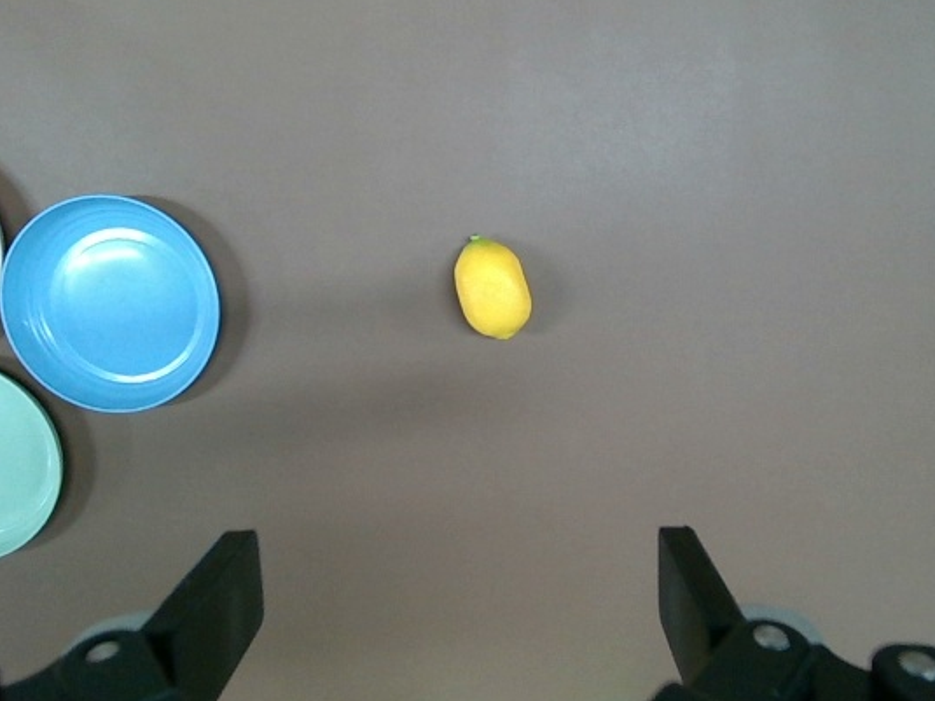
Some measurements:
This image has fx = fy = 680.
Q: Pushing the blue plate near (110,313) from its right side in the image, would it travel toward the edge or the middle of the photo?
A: the edge
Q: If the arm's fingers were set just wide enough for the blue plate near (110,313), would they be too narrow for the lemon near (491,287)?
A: no
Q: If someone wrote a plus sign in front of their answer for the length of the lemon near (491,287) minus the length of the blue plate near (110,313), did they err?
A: yes
